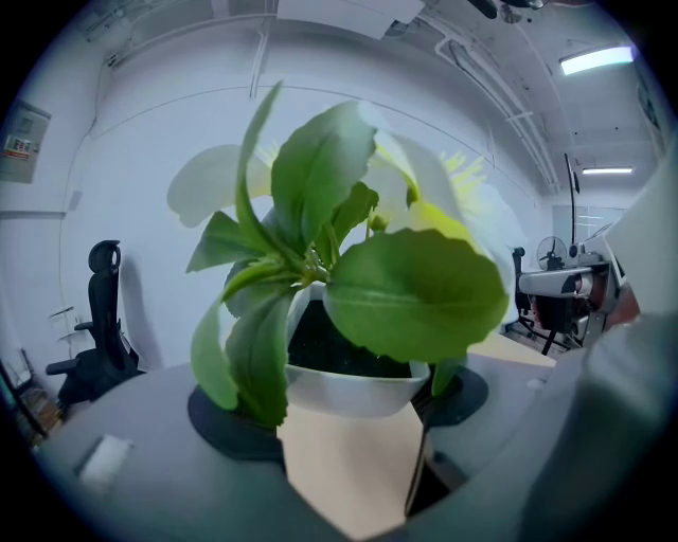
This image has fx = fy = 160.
The z-distance from the camera to the surface at <400, 131> is 91 centimetres.
Seen from the camera, the surface at <431, 149> lies further off than the surface at <199, 302> by about 27 centimetres.
The distance between the camera and the surface at <217, 142> comes out to 61 centimetres.
The estimated depth of the surface at <203, 288> from the camera is 74 centimetres.
A straight line from the surface at <217, 142> to the surface at <197, 288> would be 83 centimetres long.
The distance between the lens and the surface at <197, 288> is 72 centimetres.
Measured in 3D, the distance from the surface at <400, 131> to the surface at <199, 302> is 174 centimetres.
